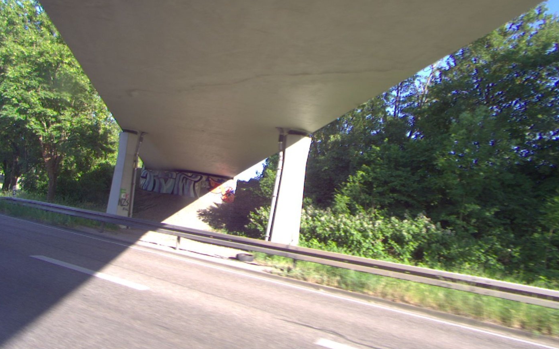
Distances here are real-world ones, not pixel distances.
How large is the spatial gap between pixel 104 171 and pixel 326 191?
63.5 feet

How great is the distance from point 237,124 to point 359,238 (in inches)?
296

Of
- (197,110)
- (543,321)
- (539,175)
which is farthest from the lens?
(539,175)

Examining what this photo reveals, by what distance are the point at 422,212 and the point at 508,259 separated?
423 centimetres

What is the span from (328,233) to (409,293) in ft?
35.2

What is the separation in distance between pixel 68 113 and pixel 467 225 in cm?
2274

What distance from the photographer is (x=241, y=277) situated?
895 cm

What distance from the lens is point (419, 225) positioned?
18363mm

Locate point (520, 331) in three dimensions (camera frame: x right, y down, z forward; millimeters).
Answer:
(4084, 2587, 7047)

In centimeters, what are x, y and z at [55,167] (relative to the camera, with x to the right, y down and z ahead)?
(-1392, -47, 2362)

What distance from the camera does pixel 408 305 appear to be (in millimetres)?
7968

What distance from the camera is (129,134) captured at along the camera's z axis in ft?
63.8

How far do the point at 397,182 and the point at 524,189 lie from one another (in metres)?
6.10

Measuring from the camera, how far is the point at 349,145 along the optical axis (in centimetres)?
3000

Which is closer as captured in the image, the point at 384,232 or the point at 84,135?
the point at 384,232

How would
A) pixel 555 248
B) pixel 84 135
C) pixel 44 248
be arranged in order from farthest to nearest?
pixel 84 135 → pixel 555 248 → pixel 44 248

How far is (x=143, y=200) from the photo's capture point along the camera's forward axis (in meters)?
33.8

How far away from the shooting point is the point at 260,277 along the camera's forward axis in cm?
938

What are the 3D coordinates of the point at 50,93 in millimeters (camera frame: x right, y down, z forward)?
(-13012, -4466, 21759)

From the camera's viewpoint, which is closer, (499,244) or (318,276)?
(318,276)

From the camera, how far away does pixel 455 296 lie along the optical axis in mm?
7954

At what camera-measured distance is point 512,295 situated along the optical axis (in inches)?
300

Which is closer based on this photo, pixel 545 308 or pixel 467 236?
pixel 545 308
